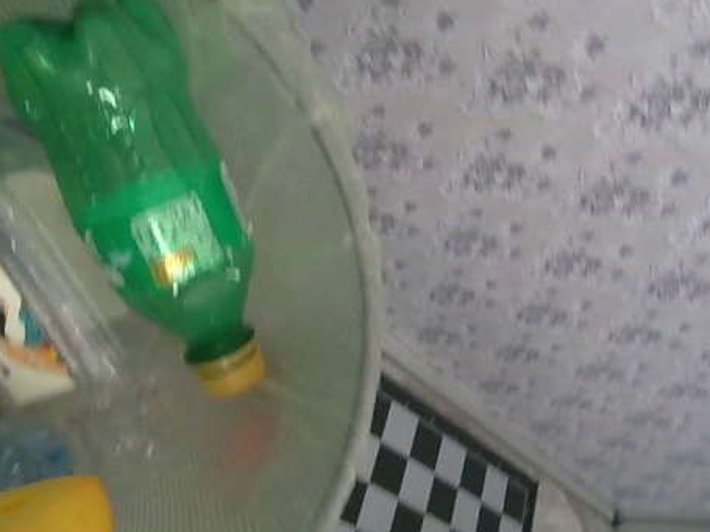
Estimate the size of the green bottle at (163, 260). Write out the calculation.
Actual size: about 15.5 cm
Edges: (74, 12), (212, 394)
Size in pixels = sqrt((212 - 74)^2 + (394 - 12)^2) = 406 px
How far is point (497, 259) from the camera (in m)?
0.530
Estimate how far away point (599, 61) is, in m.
0.352
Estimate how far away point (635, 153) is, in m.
0.399
